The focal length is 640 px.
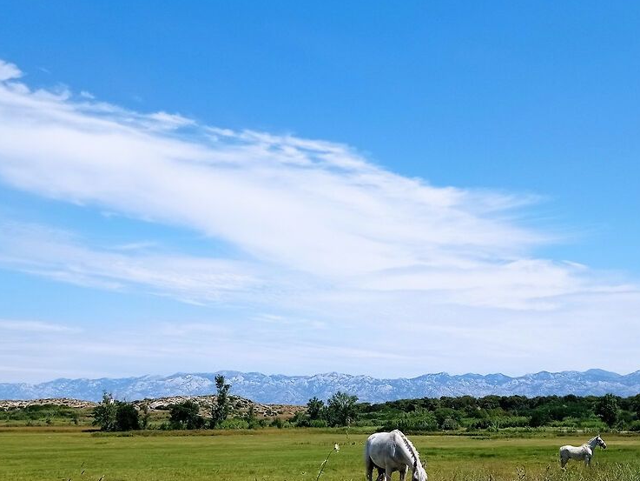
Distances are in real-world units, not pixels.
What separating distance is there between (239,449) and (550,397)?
2027 cm

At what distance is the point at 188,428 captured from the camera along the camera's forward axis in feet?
204

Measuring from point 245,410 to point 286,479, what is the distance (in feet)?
151

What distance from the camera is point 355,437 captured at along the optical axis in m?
45.8

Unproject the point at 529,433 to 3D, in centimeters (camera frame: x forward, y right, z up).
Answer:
(3951, 1327, -1224)

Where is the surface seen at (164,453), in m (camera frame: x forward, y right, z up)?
(37.23, -8.97, -12.37)

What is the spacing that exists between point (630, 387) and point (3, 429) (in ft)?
169

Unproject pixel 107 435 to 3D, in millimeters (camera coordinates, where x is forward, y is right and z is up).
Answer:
(56111, -18428, -16974)

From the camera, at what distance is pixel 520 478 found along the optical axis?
10.8 m

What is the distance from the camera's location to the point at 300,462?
29704mm

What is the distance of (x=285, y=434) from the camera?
50731 mm

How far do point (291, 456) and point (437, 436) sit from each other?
12585 millimetres

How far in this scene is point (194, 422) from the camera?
63.4 m

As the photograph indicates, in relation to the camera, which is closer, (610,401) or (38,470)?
(38,470)

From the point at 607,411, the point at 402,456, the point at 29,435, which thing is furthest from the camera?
the point at 29,435

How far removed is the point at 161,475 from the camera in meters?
25.2

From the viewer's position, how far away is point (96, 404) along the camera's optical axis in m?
68.7

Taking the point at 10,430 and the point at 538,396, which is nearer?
the point at 538,396

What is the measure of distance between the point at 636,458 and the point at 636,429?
13240 millimetres

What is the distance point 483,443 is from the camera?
124 feet

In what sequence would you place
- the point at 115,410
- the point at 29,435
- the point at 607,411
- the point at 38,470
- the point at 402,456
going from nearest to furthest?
the point at 402,456
the point at 38,470
the point at 607,411
the point at 29,435
the point at 115,410

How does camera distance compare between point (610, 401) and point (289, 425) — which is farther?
point (289, 425)

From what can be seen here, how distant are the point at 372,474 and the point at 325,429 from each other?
35443 mm
